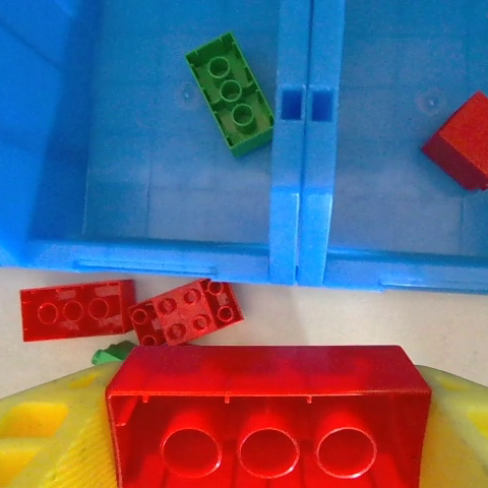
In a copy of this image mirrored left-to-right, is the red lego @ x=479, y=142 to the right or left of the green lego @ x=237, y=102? left
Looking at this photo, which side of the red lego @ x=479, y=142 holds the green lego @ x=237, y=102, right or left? left
